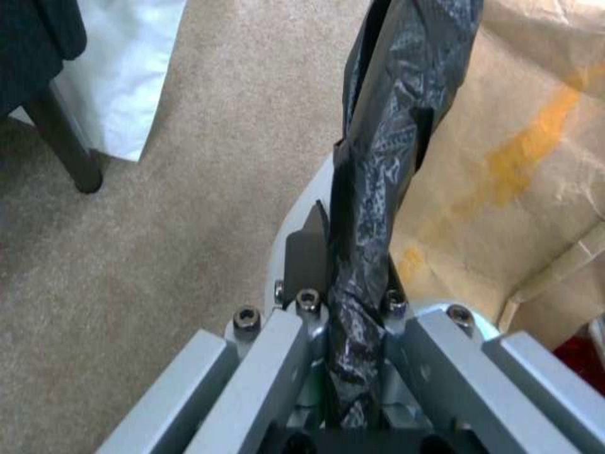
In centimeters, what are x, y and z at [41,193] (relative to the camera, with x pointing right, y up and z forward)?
(-28.0, 2.6, 32.8)

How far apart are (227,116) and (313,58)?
0.166 metres

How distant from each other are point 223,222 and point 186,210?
0.153 feet

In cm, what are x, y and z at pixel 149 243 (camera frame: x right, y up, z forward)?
(-17.9, -1.6, 36.0)

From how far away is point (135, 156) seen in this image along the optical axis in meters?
0.354

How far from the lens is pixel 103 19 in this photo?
0.724 ft

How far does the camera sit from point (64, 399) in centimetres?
30.8

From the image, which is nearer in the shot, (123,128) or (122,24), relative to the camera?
(122,24)

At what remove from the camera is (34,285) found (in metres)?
0.313

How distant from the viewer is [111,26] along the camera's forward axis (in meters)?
0.226

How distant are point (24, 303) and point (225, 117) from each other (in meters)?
0.270

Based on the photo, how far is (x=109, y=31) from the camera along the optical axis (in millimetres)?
228

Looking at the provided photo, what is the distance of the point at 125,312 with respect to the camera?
340 millimetres

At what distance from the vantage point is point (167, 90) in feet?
1.303

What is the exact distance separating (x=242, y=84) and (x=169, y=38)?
0.588 feet

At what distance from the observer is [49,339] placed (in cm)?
31.1

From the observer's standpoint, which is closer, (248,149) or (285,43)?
(248,149)

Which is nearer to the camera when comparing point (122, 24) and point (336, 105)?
point (122, 24)

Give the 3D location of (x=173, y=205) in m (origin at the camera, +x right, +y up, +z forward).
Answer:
(-0.158, 0.019, 0.378)

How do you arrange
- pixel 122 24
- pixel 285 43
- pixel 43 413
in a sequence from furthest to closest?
pixel 285 43, pixel 43 413, pixel 122 24

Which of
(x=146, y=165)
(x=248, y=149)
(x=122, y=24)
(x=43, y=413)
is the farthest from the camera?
(x=248, y=149)

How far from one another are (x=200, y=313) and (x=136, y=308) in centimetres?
6.9

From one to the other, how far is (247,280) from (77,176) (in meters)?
0.202
